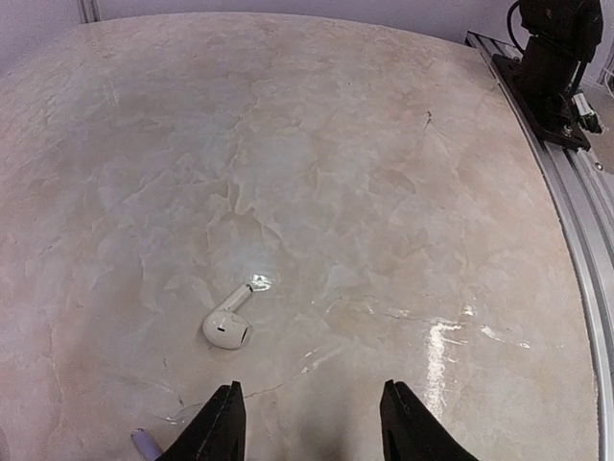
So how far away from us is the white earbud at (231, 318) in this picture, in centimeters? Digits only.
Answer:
13.1
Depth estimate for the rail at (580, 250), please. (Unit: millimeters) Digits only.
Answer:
175
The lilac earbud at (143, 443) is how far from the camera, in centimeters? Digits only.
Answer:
10.3
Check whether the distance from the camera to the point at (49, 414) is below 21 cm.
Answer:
yes
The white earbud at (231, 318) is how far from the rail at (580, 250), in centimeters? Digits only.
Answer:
21.8
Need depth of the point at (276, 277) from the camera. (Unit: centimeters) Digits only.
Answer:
15.7
